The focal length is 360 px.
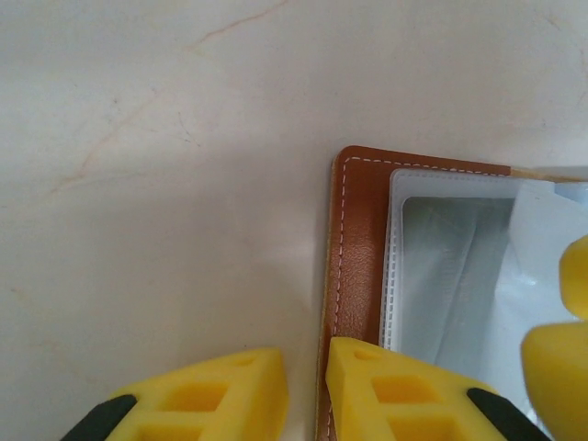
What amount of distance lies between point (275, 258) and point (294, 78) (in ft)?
0.14

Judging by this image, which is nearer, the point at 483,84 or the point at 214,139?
the point at 214,139

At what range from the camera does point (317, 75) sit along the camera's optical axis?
0.279 feet

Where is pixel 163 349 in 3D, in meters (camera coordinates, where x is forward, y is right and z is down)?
(0.077, -0.028, 0.028)

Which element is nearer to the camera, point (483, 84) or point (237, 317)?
point (237, 317)

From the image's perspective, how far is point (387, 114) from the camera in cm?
9.2

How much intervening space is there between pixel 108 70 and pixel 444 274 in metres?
0.09

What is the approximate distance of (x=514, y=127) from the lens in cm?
10.8

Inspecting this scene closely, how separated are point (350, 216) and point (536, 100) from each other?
0.07m

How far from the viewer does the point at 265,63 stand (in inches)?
3.18

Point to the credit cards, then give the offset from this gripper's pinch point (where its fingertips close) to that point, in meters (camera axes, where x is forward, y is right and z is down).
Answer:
(450, 266), offset (0.004, 0.041, -0.022)

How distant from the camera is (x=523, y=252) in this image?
0.343ft

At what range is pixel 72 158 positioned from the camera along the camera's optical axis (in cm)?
6.9

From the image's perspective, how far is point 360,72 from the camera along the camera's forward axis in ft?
0.29

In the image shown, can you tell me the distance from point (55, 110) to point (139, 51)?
0.064ft

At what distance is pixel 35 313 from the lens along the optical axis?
0.07 m

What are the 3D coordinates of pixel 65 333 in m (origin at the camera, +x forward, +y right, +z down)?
(0.071, -0.045, 0.022)
